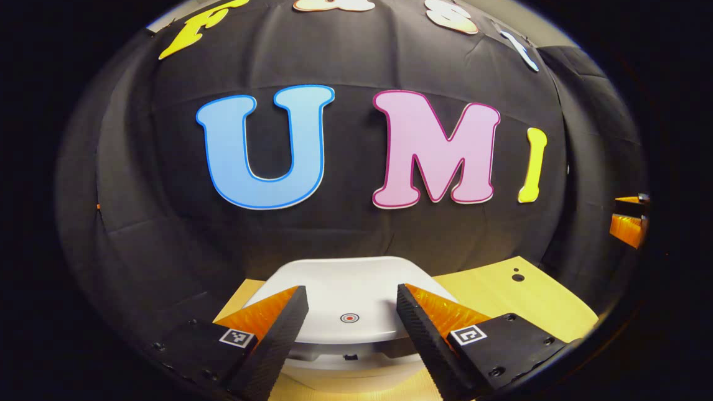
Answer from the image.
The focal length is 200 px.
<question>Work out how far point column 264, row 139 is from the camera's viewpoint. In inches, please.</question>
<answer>That's 15.1 in.</answer>
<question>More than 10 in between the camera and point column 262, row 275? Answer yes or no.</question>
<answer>Yes</answer>
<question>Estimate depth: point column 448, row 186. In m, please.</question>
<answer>Depth: 0.467 m.</answer>
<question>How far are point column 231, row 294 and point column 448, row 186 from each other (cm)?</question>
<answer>Estimated: 88.0 cm.</answer>
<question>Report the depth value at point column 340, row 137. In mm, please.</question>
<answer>That's 401 mm.</answer>
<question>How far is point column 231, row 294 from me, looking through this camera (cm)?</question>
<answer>Maybe 59.5 cm.</answer>
